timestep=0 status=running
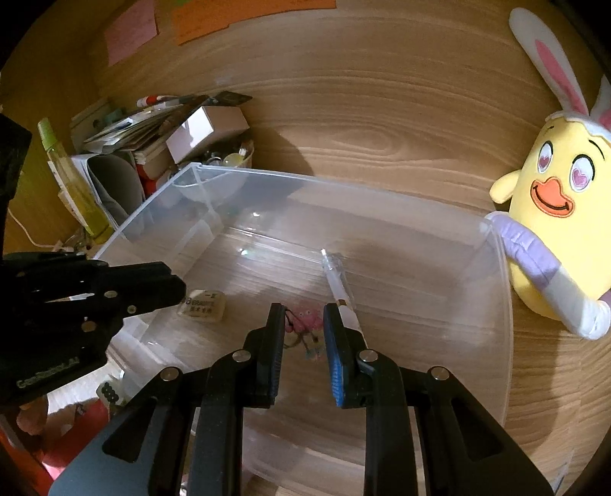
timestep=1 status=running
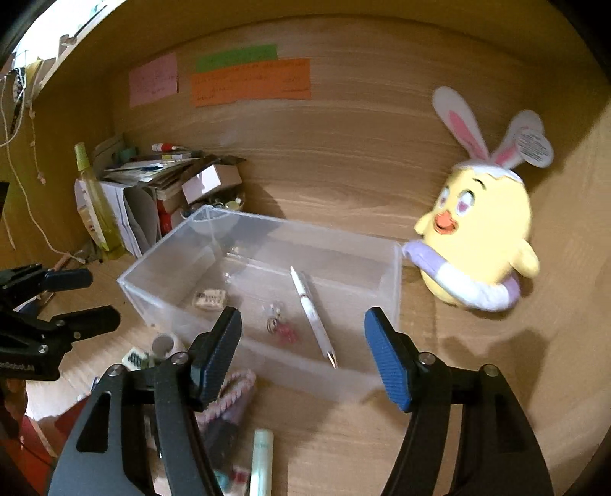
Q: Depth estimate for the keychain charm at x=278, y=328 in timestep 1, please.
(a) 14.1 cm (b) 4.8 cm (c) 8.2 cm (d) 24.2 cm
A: d
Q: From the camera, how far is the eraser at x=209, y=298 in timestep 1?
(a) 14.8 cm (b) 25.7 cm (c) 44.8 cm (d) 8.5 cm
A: b
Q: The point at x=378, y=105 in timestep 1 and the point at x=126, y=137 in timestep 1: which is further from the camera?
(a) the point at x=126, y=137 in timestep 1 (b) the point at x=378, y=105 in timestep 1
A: a
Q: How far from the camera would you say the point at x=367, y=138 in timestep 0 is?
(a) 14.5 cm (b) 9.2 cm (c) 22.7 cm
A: c
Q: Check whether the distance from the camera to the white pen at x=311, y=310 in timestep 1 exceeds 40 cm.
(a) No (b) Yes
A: a
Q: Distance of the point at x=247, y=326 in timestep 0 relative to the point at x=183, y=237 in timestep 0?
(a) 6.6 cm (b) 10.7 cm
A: b
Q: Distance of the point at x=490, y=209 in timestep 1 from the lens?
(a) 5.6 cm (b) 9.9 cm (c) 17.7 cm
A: c
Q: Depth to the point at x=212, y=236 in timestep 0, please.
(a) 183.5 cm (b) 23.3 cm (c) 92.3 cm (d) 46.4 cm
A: b
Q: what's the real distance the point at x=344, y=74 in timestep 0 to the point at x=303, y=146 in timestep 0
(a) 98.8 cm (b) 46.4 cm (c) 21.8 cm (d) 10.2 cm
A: d
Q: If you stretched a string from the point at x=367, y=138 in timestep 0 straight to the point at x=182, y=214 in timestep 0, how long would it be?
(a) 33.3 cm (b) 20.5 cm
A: b
